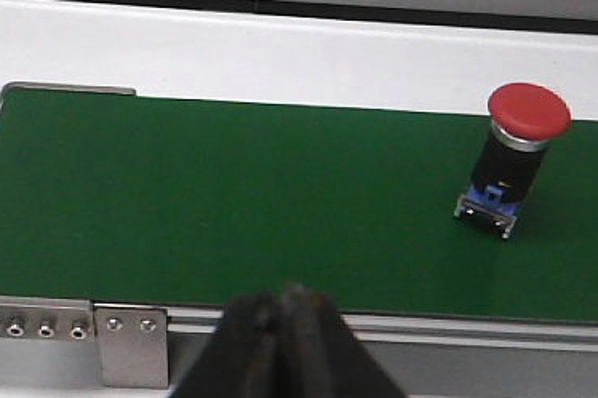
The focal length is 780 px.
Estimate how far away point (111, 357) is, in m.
0.39
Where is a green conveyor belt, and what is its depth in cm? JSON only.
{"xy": [106, 197], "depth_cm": 40.9}
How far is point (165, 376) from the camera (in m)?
0.40
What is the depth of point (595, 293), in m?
0.39
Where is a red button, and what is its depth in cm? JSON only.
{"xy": [530, 112], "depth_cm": 36.3}
